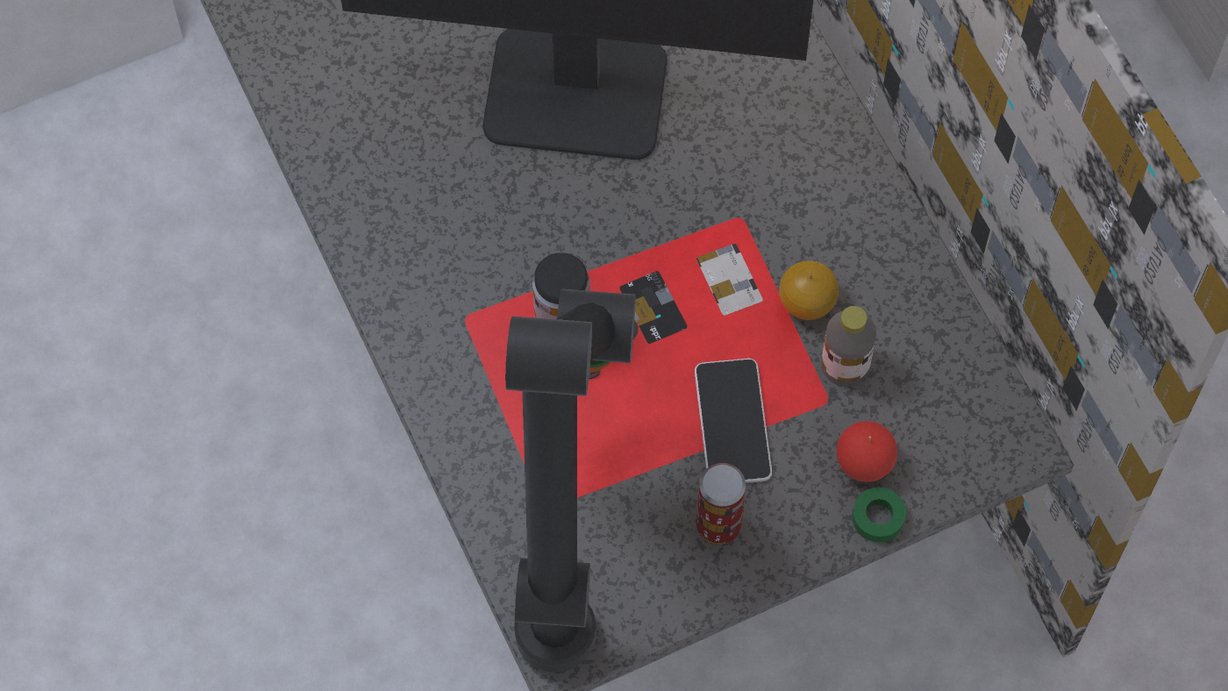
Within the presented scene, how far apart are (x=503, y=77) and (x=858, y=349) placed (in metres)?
0.61

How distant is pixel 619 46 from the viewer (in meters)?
3.48

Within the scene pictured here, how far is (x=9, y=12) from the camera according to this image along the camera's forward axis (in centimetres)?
423.2

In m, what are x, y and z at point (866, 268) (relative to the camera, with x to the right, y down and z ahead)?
(0.311, -0.095, 3.357)

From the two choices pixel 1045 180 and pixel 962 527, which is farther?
pixel 962 527

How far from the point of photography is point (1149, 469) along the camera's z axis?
3.39 m

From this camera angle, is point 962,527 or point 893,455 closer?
point 893,455

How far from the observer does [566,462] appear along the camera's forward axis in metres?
2.76

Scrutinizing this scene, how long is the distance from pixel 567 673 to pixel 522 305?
47.3cm

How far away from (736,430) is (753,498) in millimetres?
87

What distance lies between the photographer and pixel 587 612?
3.06m

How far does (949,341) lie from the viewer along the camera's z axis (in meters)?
3.32

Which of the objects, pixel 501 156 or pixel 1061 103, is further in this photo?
pixel 501 156

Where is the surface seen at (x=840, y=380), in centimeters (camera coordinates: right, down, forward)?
(27.3, 4.2, 327.6)

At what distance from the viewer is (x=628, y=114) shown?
3438 mm

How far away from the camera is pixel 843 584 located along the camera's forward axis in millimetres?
4115

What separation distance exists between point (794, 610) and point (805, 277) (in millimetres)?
951
